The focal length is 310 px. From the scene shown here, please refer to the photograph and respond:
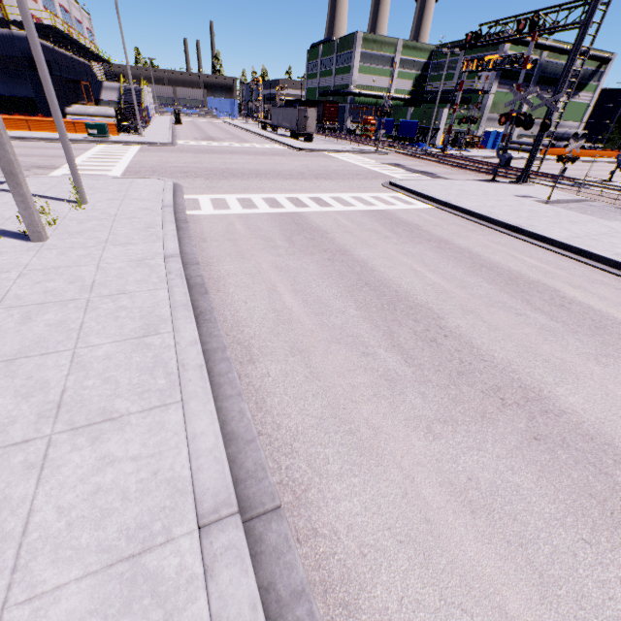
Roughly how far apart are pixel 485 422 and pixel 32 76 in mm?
45771

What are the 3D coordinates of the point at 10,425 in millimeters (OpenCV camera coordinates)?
(-3111, 1191, 3217)

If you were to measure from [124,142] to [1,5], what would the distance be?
49.1ft

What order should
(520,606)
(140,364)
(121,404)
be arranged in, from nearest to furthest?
(520,606) < (121,404) < (140,364)

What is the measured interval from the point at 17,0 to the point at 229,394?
10.8m

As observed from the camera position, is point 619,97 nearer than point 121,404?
No

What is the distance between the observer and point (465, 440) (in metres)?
3.76

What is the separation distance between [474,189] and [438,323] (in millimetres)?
14864

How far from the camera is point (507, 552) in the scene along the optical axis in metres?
2.79

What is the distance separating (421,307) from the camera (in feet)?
21.0

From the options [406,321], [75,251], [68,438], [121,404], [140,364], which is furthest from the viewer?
[75,251]

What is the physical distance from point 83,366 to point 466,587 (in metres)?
4.70

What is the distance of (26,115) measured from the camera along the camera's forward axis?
101 feet

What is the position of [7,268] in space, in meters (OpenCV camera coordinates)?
(-5.87, -0.82, 6.02)

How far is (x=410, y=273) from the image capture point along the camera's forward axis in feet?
25.5

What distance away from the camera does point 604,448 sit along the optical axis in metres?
3.80

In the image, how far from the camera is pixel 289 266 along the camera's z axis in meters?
7.62

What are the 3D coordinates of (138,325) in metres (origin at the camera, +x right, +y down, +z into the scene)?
(-2.65, 0.23, 4.79)

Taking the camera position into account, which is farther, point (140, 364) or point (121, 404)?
point (140, 364)

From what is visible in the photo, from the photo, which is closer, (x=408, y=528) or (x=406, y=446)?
(x=408, y=528)

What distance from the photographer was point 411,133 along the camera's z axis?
4234 cm

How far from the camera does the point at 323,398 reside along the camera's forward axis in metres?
4.16

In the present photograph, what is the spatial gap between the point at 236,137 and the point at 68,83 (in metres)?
22.1
